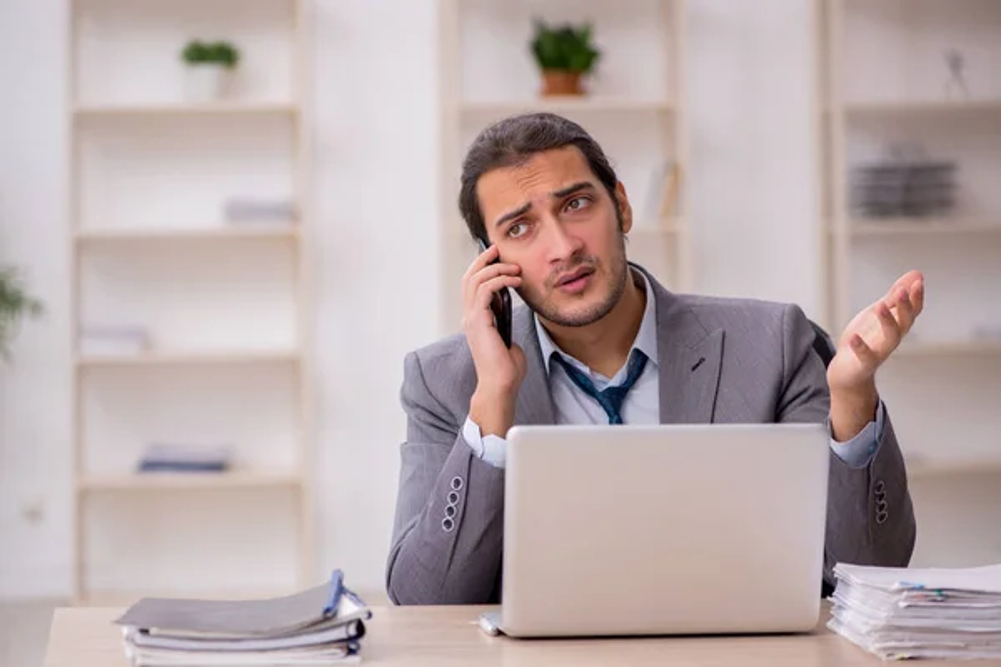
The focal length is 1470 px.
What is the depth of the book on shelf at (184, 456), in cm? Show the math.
Edge pixels: (140, 458), (231, 457)
Physical size ≈ 31.4 cm
Size in pixels = √((231 − 140)² + (458 − 457)²) = 91 px
Depth = focal length × physical size ÷ size in pixels = 1470 × 31.4 ÷ 91 = 507.2 cm
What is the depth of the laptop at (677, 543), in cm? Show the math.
Edge pixels: (504, 530), (824, 530)
Physical size ≈ 35.1 cm
Size in pixels = 824 − 504 = 320 px
Depth = focal length × physical size ÷ size in pixels = 1470 × 35.1 ÷ 320 = 161.2 cm
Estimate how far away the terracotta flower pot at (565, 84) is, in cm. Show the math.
Edge pixels: (541, 82), (582, 82)
Physical size ≈ 14.2 cm
Size in pixels = 582 − 541 = 41 px
Depth = focal length × physical size ÷ size in pixels = 1470 × 14.2 ÷ 41 = 509.1 cm
